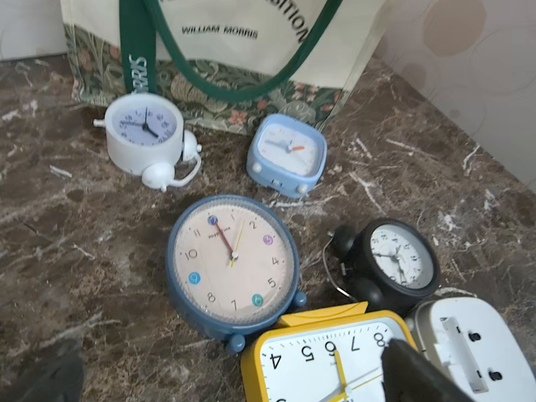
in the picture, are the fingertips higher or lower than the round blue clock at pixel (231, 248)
Lower.

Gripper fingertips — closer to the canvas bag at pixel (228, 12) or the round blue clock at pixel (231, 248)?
The round blue clock.

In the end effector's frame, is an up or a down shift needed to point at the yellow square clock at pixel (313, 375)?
Down.

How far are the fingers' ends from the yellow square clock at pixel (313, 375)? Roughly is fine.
18 cm.

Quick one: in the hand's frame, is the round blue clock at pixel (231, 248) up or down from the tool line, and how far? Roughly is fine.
Down by 9 cm.

